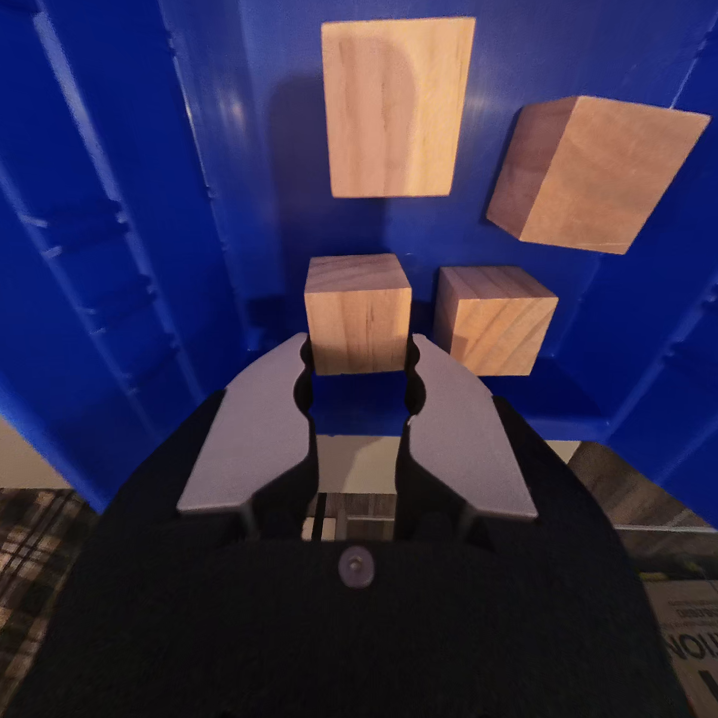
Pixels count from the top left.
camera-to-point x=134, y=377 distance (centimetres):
10.2
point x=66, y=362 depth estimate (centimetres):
8.1
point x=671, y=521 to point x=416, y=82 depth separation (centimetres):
162.1
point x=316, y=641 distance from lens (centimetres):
4.1
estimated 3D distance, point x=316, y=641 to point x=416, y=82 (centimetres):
12.2
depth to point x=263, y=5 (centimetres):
10.0
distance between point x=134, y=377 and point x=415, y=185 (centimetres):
11.2
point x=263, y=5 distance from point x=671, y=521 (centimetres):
262.1
